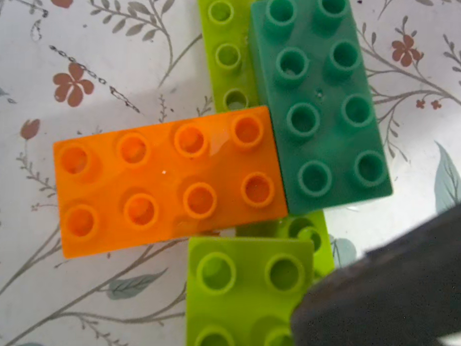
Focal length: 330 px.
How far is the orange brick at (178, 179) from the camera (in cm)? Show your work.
Actual span ≈ 6.4 cm
Edges: (59, 200), (277, 162)
Span in pixels = √((277 − 59)² + (200 − 162)²) = 221 px
Distance = focal length × actual span ÷ span in pixels = 330 × 6.4 ÷ 221 = 9.6 cm
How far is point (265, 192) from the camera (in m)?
0.09
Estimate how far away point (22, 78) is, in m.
0.14
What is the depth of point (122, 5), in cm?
14.1
